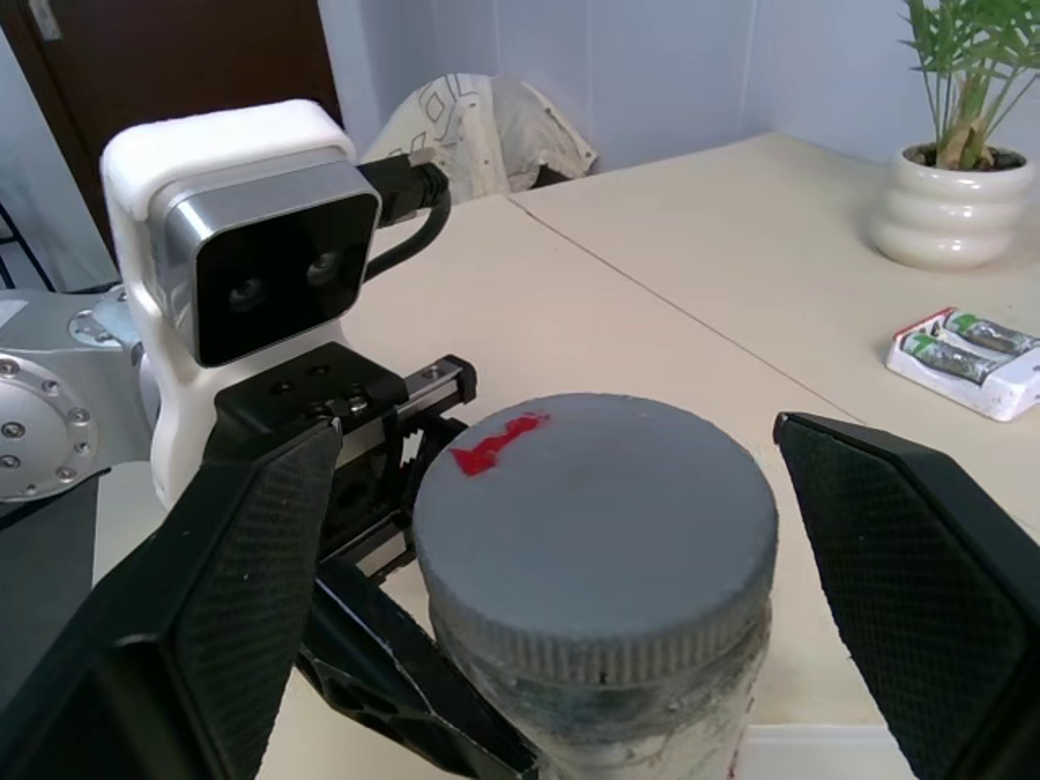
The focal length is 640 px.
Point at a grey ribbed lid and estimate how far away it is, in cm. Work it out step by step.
Pixel: (595, 502)
Edges: (416, 539), (775, 539)
Apparent size = 775 - 416 = 359 px
True size ≈ 4.7 cm
Distance from the camera = focal length · true size / apparent size = 640 · 4.7 / 359 = 8.4 cm
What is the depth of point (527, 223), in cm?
63.7
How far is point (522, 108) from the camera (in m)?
1.222
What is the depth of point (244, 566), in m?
0.067
